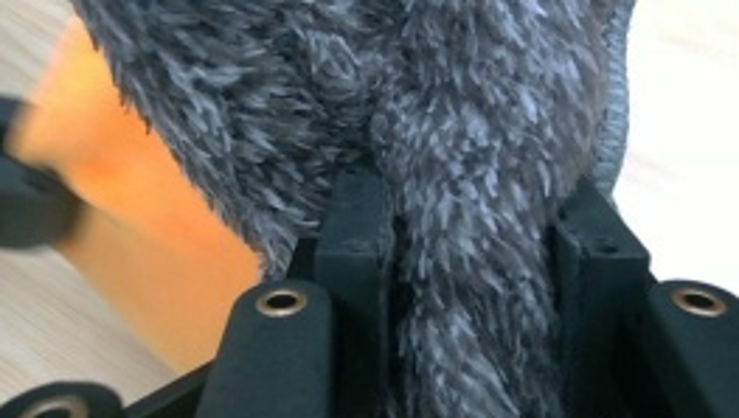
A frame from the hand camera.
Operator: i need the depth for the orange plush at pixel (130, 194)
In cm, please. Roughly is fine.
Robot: 11
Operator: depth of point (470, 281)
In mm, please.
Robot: 77
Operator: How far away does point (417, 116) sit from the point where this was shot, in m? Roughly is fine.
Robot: 0.09
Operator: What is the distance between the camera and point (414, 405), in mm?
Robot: 77
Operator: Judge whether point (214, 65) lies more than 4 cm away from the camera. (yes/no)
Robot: Yes.
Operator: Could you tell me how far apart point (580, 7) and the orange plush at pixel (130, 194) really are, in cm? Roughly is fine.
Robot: 8
